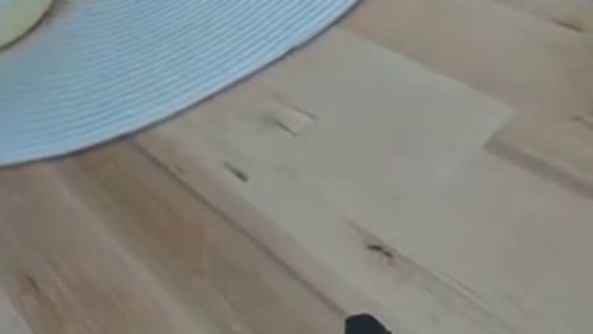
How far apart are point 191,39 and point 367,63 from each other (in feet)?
0.329

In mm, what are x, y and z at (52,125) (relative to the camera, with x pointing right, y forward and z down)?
(-110, 355, -18)

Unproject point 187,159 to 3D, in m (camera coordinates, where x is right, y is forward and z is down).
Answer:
(-0.043, 0.302, -0.002)

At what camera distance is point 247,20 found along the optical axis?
0.347 m

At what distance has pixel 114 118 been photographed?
0.338 meters

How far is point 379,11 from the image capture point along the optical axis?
0.313 metres

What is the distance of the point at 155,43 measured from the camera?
1.198ft

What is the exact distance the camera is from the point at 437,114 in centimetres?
25.8

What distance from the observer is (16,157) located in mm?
350

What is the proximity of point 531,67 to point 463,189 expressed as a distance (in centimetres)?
6.0

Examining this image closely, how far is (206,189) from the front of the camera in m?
0.285

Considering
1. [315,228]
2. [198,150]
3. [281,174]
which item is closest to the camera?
[315,228]

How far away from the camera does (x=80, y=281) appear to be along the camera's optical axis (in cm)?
28.1

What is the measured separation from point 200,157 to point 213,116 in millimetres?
22

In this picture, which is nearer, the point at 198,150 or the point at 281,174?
the point at 281,174

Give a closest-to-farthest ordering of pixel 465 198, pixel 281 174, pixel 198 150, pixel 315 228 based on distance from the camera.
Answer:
pixel 465 198 < pixel 315 228 < pixel 281 174 < pixel 198 150

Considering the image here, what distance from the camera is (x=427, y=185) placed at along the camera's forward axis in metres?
0.238

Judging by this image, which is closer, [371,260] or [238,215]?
[371,260]

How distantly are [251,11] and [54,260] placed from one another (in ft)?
0.471

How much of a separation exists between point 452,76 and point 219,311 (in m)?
0.124

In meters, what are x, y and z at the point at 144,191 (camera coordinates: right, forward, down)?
(-0.060, 0.300, 0.011)

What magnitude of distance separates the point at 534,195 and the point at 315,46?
0.135 meters

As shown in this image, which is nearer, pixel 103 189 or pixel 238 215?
pixel 238 215
